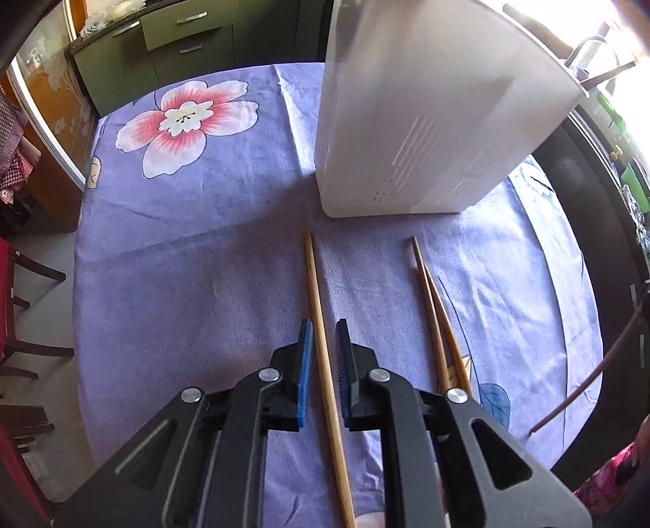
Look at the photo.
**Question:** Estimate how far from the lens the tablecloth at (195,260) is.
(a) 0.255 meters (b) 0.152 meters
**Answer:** (b) 0.152 meters

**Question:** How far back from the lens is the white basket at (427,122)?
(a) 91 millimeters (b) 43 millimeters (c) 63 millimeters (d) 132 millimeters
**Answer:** (a) 91 millimeters

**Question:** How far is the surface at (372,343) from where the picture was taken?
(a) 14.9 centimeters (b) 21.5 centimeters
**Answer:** (a) 14.9 centimeters

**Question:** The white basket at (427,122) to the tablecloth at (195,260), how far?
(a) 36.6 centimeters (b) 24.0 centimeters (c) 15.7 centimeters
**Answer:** (c) 15.7 centimeters

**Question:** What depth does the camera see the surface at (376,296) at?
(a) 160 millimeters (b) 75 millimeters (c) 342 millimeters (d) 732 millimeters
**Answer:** (a) 160 millimeters

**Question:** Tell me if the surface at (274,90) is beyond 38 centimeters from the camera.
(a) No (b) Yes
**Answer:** (a) No

